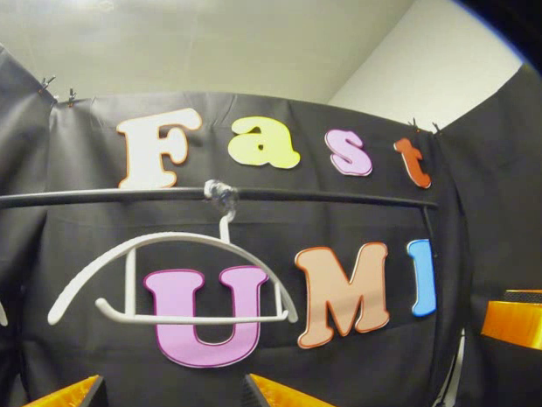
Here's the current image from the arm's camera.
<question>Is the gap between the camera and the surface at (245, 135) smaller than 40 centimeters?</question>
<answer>No.</answer>
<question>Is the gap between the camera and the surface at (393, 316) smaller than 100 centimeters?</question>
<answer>Yes.</answer>
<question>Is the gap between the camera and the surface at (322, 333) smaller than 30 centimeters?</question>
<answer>No.</answer>
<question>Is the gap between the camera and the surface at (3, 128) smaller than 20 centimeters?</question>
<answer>No.</answer>
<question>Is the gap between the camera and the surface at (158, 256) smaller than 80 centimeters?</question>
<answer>Yes.</answer>
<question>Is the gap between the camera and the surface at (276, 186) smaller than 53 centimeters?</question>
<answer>No.</answer>
